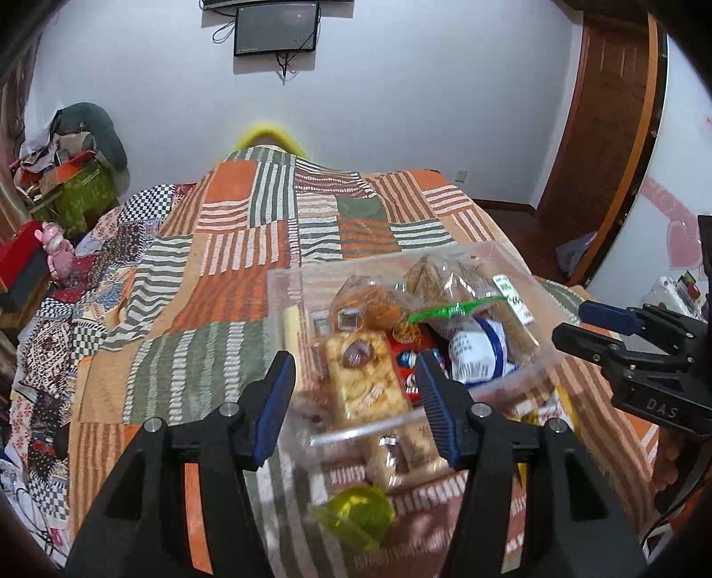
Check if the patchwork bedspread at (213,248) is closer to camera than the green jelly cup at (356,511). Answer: no
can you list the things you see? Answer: a clear bin of packaged items, a patchwork cover, black grippers, a pink toy, a wall-mounted screen and a wooden door.
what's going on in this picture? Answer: black gripper jaws are in front of a clear plastic bin of packaged food sitting on a patchwork-covered surface in a room.
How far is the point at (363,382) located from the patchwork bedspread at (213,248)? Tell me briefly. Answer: About 42.8 cm apart.
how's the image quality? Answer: fairly clear, a bit soft, with dark corners
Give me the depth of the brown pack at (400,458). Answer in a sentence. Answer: It's 14.2 cm away.
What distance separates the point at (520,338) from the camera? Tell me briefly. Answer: About 21.1 cm.
